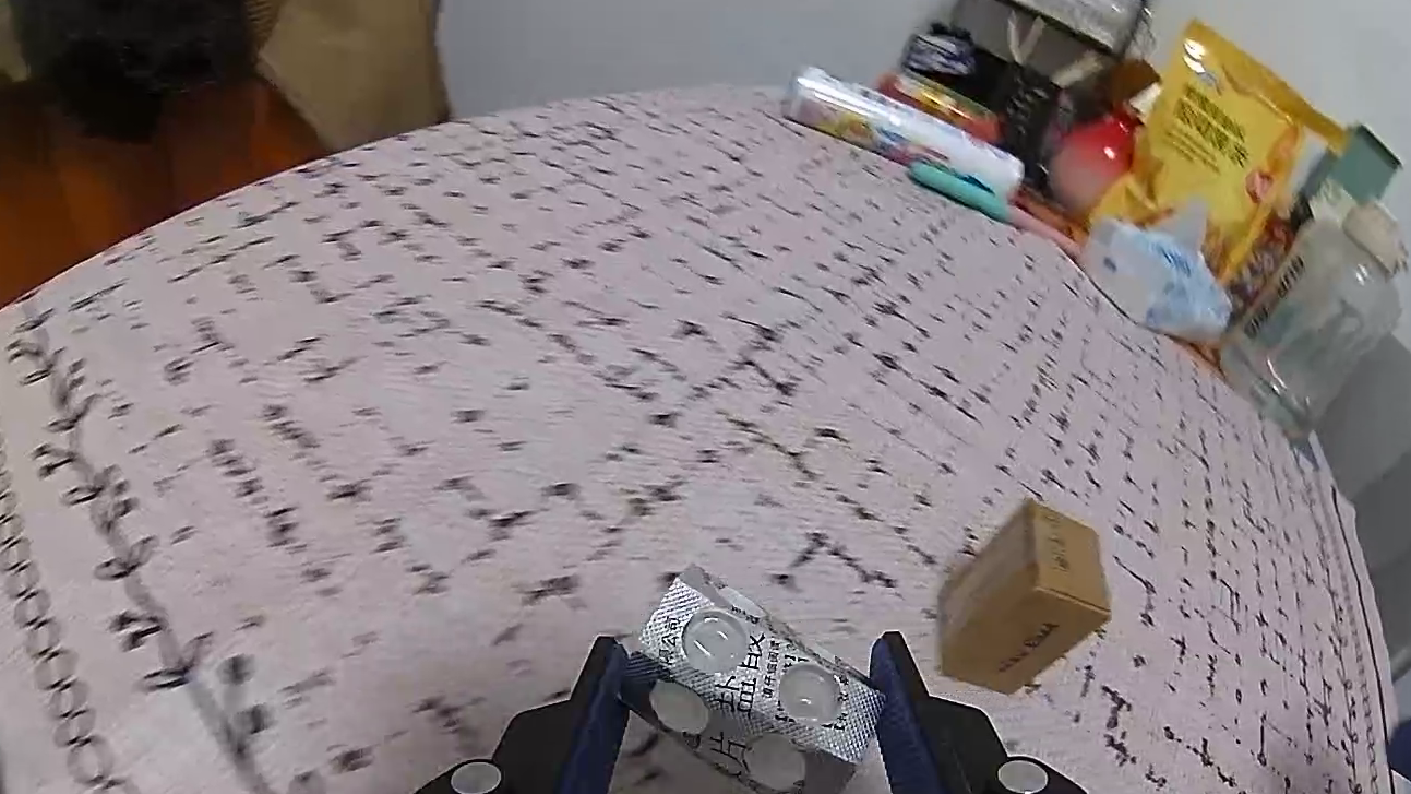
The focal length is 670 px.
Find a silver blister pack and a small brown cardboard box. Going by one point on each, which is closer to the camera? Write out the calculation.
Silver blister pack: at (785, 718), depth ≈ 10.4 cm
Small brown cardboard box: at (1032, 594), depth ≈ 15.1 cm
Depths: 10.4 < 15.1
Answer: silver blister pack
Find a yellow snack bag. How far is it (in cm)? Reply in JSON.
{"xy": [1227, 126], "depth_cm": 47.8}
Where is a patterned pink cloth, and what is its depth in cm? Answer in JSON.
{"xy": [299, 490], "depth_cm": 14.8}
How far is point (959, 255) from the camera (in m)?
0.394
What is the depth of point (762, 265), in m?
0.298
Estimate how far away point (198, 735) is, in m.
0.100
